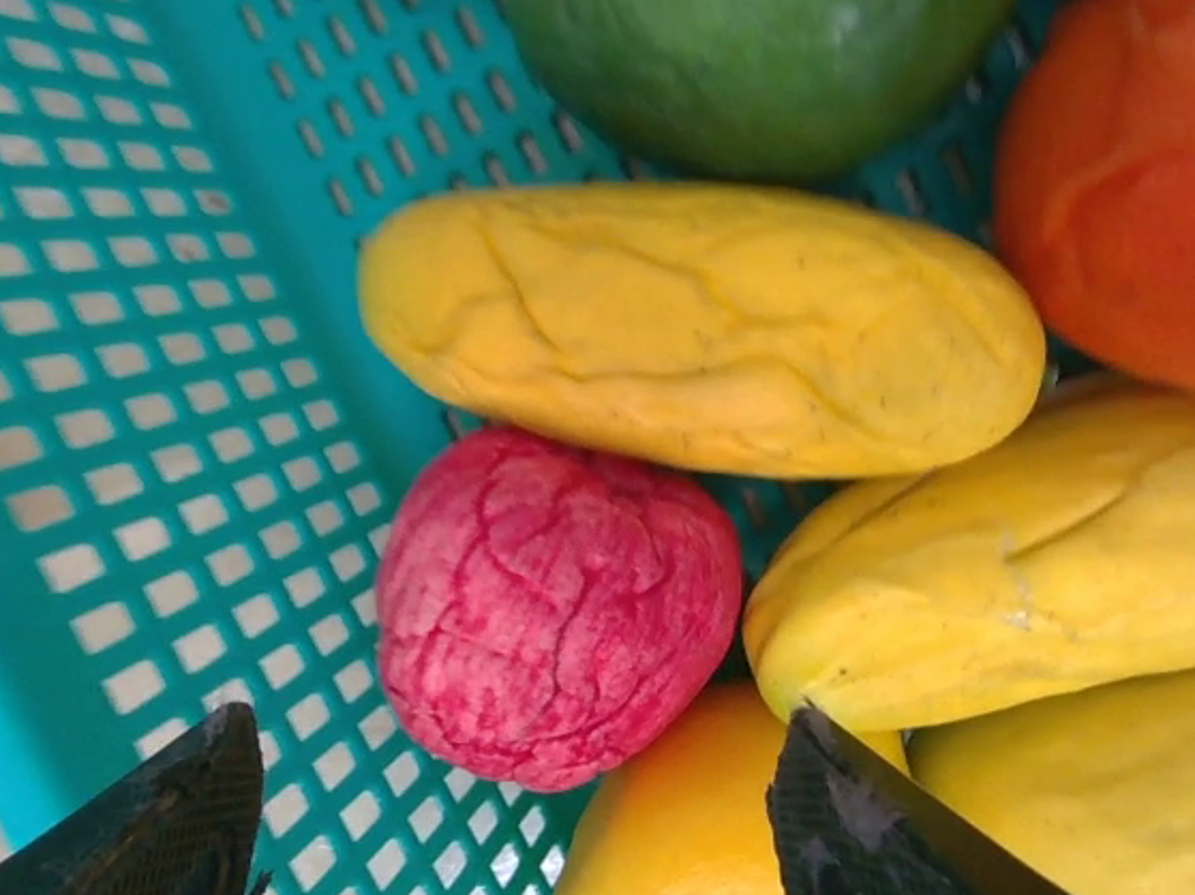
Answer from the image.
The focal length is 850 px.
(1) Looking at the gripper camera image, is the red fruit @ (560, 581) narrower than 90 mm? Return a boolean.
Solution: True
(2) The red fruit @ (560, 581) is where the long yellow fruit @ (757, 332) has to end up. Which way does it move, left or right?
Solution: left
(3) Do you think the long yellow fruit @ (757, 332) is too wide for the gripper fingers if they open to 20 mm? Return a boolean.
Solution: True
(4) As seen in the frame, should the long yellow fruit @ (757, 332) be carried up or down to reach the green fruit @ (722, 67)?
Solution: up
